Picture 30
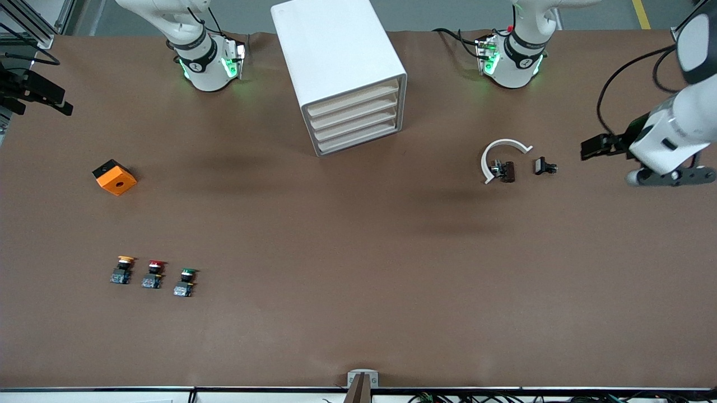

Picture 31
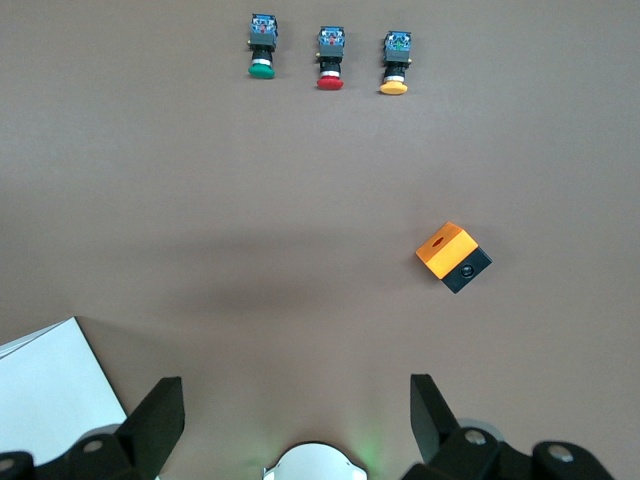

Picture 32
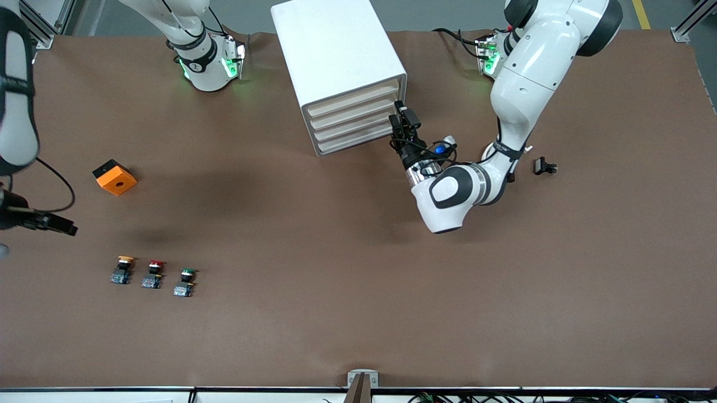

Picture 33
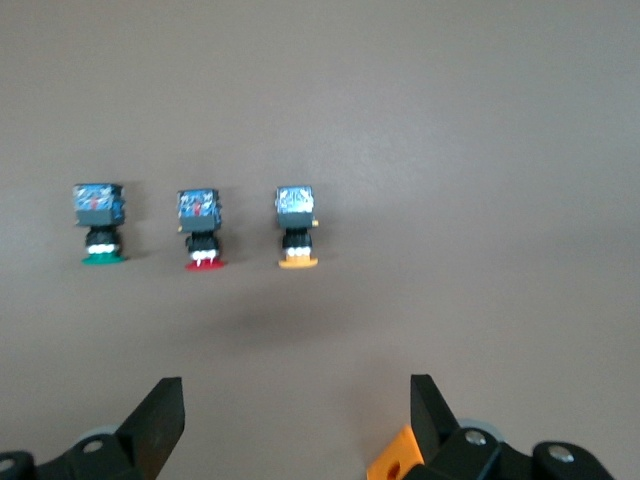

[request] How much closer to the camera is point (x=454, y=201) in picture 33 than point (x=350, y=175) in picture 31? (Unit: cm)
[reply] 20.3 centimeters
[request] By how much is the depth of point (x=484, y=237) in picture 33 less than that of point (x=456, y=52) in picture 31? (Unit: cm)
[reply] 15.7 centimeters
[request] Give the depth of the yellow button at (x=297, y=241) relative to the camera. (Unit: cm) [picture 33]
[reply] 37.5 centimeters
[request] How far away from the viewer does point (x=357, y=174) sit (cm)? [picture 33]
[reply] 39.7 centimeters
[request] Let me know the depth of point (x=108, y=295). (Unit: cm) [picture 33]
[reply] 40.2 centimeters
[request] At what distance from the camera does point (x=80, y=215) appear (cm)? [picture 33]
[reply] 36.5 centimeters
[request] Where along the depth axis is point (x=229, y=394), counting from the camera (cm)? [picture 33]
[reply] 41.7 centimeters
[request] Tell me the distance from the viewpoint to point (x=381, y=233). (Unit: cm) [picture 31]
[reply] 62.2 centimeters
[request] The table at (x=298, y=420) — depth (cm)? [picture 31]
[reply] 69.8 centimeters
